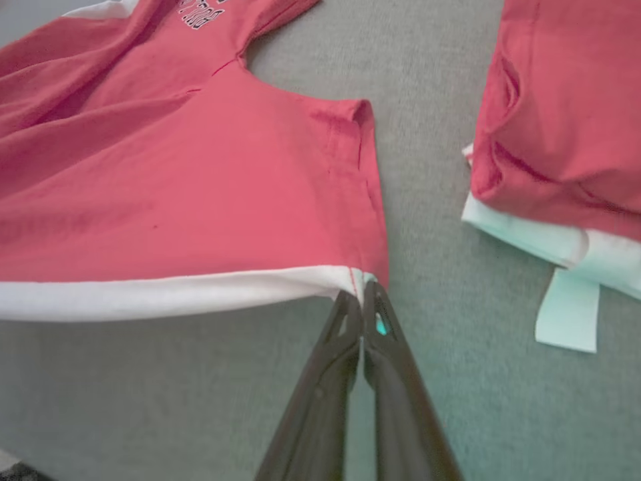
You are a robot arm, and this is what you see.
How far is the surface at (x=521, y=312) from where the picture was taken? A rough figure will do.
6 inches
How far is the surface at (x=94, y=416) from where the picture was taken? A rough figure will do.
8 inches
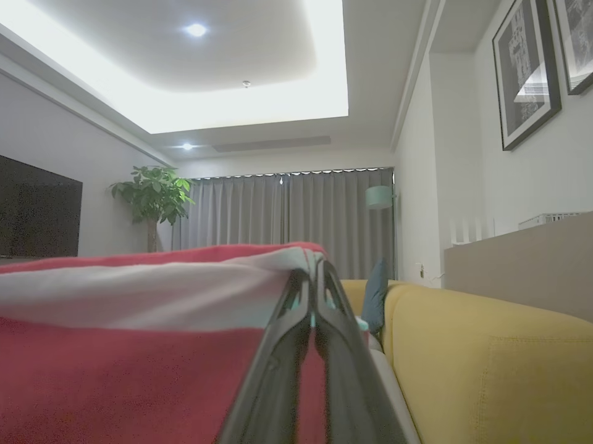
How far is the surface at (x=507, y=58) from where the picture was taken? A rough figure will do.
57 inches
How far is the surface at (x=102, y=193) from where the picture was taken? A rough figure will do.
124 inches
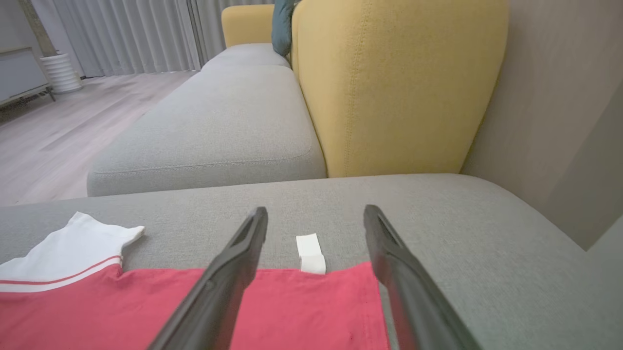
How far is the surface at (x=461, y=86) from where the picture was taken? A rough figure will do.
17 inches
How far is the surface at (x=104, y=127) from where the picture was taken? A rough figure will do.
64 inches
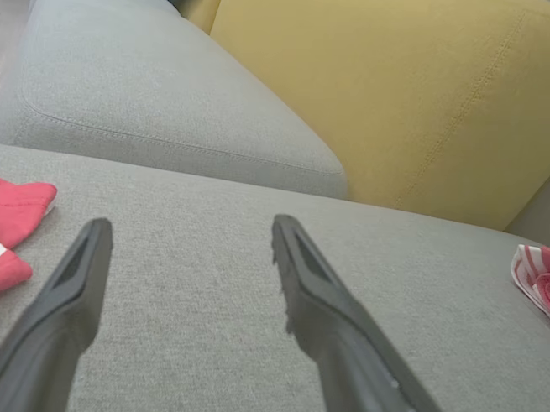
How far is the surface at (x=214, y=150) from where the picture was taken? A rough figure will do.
23 inches
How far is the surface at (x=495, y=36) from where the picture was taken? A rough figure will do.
25 inches
